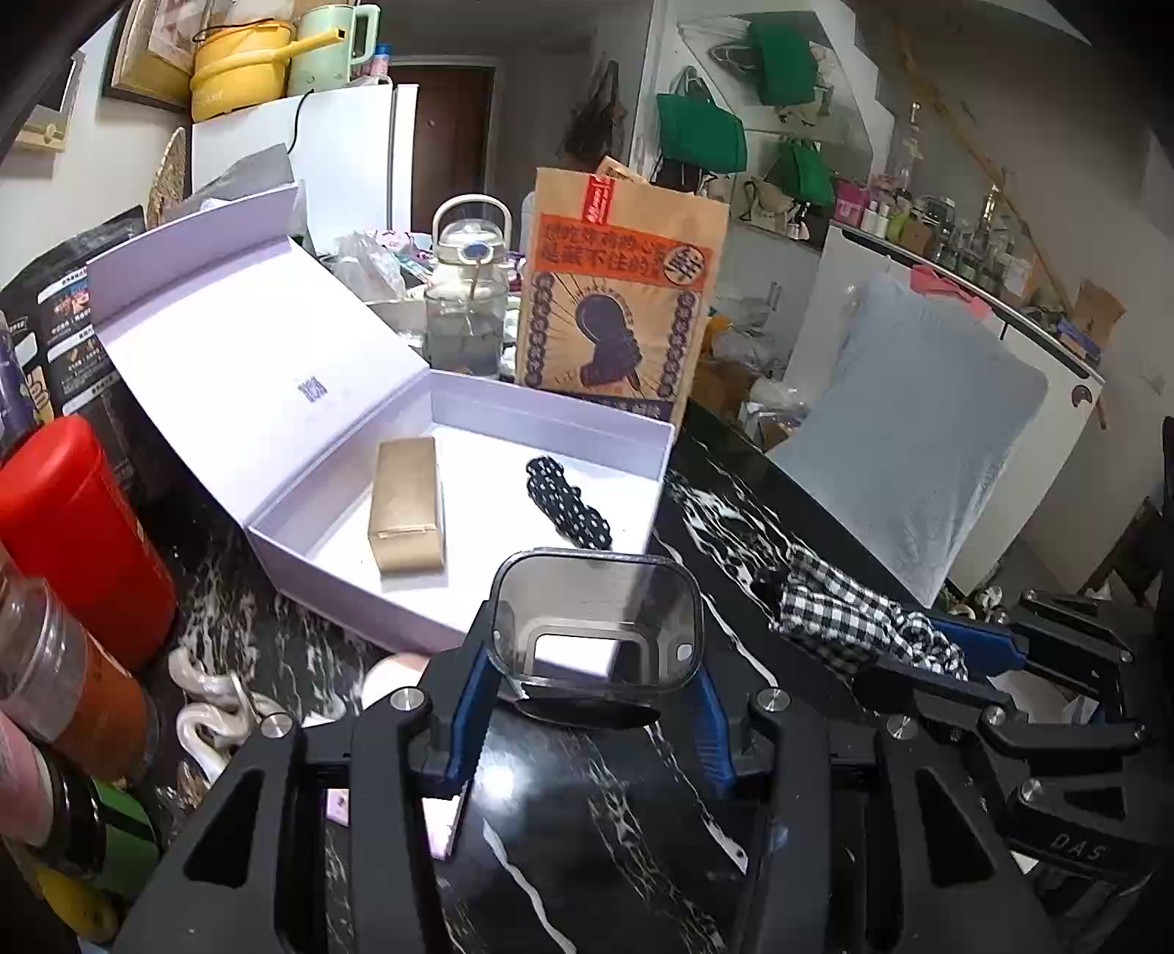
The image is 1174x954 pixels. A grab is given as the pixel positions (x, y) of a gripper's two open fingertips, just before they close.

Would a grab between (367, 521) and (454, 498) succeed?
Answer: Yes

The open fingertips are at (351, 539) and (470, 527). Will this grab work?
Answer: Yes

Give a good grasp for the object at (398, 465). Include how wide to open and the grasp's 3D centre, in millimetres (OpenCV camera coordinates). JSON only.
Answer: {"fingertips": [[358, 520], [464, 511]], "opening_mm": 78, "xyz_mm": [-124, 14, 302]}

